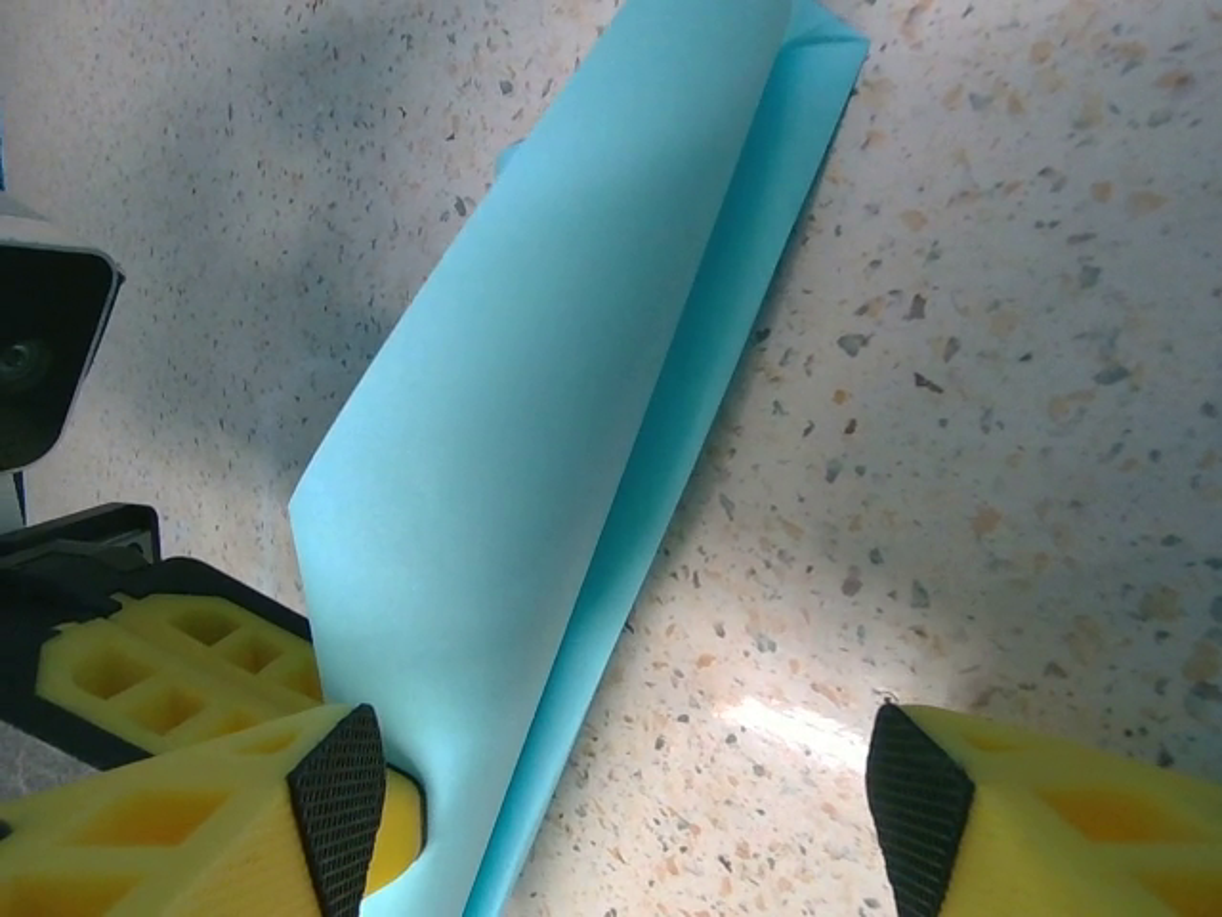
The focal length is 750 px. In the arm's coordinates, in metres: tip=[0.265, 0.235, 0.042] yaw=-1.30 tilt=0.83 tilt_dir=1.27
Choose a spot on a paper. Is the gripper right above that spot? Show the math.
Paper: at (482, 507)
Where the gripper would land: (773, 674)
Gap right in the image ≈ -0.022 m
Gap up in the image ≈ 0.028 m
Image right, in the arm's axes = (cos(yaw), sin(yaw)) = (cos(-1.30), sin(-1.30)) = (0.267, -0.964)
Image up, in the arm's axes = (-sin(yaw), cos(yaw)) = (0.964, 0.267)
Move = gap right · image right + gap up · image up = -0.022 · (0.267, -0.964) + 0.028 · (0.964, 0.267) = (0.021, 0.029) m
Goal = tip + move = (0.265, 0.235) + (0.021, 0.029) = (0.286, 0.264) m
Length of the move = √(0.021² + 0.029²) = 0.036 m
Lined up (within 0.02 m)? 0.036 ≥ 0.02, so no
